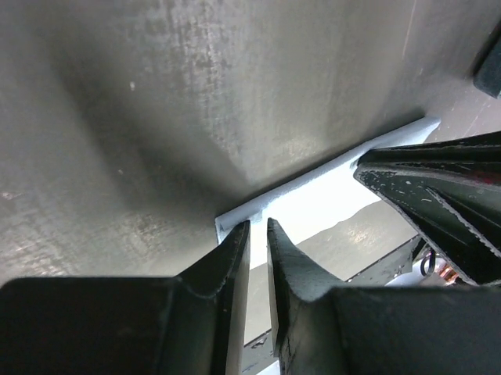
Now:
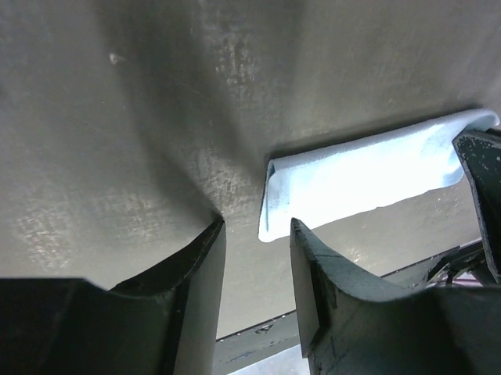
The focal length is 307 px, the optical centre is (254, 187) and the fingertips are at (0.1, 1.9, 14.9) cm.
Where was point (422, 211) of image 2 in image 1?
[384, 210]
